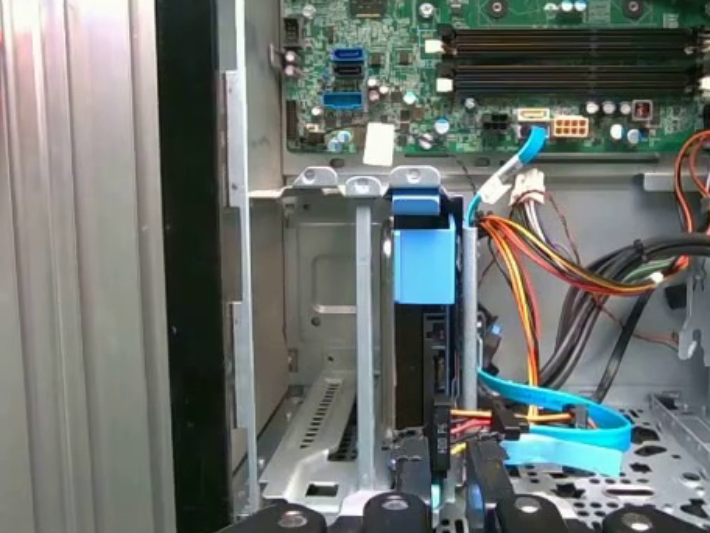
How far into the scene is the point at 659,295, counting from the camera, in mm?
about 361 mm
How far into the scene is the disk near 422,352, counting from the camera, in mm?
about 224 mm
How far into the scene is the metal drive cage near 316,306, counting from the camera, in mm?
about 383 mm
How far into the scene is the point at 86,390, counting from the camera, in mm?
about 412 mm
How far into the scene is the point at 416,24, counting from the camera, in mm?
about 339 mm
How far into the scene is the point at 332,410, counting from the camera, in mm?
about 323 mm
